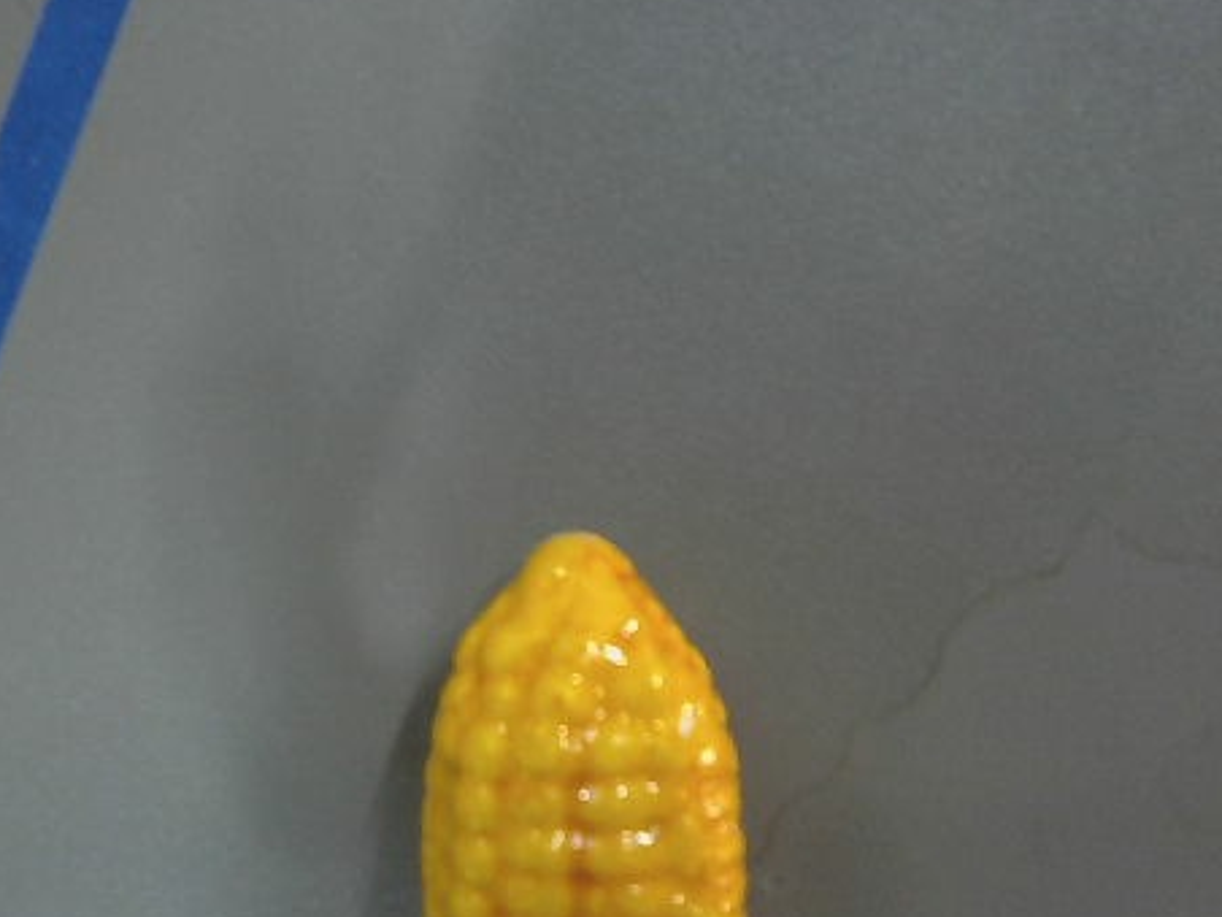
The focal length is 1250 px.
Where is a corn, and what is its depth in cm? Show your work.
Position in the image: (582, 793)
Endpoints: (425, 797), (739, 797)
Span in the image = 739 − 425 = 314 px
Actual span ≈ 3.3 cm
Depth = focal length × actual span ÷ span in the image = 1250 × 3.3 ÷ 314 = 13.1 cm
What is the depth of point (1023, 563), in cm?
15.2
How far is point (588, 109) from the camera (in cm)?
15.1
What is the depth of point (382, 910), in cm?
16.5
